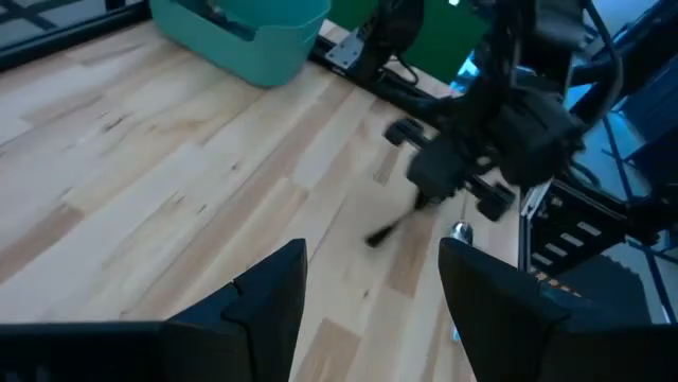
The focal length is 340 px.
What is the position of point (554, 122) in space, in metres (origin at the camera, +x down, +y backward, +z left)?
(-0.063, -0.299, -0.186)

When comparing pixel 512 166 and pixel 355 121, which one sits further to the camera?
pixel 355 121

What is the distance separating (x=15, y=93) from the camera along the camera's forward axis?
412 mm

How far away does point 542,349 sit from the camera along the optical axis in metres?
0.061

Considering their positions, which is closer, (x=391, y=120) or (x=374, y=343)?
(x=374, y=343)

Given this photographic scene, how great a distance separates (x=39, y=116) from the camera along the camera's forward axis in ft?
1.327

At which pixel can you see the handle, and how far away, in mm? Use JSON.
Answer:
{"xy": [391, 227], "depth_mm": 474}

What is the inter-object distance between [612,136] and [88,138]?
393.8 cm

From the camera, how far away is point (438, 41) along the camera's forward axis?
1.704 meters

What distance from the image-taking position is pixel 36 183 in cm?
35.5

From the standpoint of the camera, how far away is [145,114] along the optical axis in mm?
458

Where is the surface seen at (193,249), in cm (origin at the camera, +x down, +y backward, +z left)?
(5.9, -36.6, 16.0)

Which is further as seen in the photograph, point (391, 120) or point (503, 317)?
point (391, 120)

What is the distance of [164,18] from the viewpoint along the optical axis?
21.09 inches

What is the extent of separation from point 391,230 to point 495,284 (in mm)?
399

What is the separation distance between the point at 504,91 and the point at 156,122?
42.4 centimetres

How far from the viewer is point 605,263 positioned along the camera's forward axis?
1980 mm

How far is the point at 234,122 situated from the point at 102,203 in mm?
205
